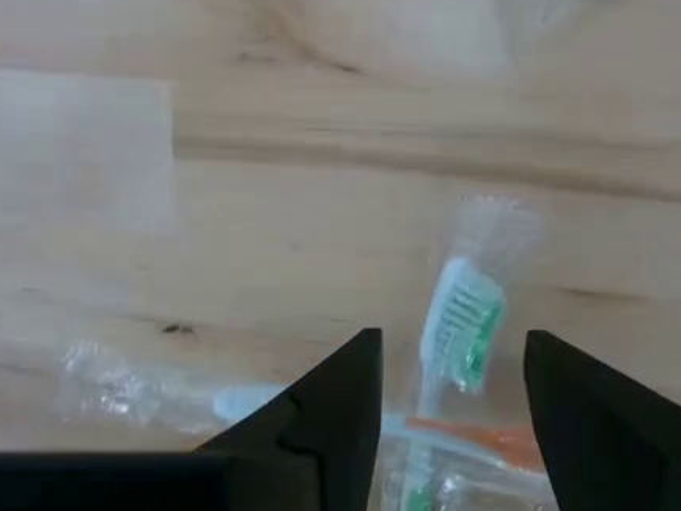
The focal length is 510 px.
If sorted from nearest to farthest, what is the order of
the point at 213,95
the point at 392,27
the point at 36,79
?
the point at 392,27 → the point at 213,95 → the point at 36,79

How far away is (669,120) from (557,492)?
8.4 centimetres

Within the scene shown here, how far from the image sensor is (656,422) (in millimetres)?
61

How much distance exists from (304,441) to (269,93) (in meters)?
0.104

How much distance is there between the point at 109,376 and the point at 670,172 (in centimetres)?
18.0

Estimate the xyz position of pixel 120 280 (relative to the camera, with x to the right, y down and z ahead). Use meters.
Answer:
(-0.069, 0.008, 0.172)

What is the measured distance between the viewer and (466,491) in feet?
0.466

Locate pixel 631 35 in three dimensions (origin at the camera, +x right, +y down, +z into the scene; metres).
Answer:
(0.065, -0.050, 0.107)

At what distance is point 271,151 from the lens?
14.4 centimetres

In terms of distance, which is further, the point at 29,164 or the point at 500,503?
the point at 29,164

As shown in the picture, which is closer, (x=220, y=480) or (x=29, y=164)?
(x=220, y=480)

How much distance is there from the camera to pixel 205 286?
161 millimetres

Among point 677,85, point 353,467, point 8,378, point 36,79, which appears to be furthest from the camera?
point 8,378

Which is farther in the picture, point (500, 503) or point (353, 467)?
point (500, 503)

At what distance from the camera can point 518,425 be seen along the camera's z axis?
133 millimetres

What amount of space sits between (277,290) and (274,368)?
0.025m

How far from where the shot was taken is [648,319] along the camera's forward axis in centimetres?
11.6

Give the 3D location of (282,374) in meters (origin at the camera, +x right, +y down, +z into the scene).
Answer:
(-0.017, 0.036, 0.157)

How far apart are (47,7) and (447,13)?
11.9cm

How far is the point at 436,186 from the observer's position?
129 mm

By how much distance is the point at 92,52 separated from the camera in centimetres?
15.9

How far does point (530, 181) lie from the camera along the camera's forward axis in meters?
0.120
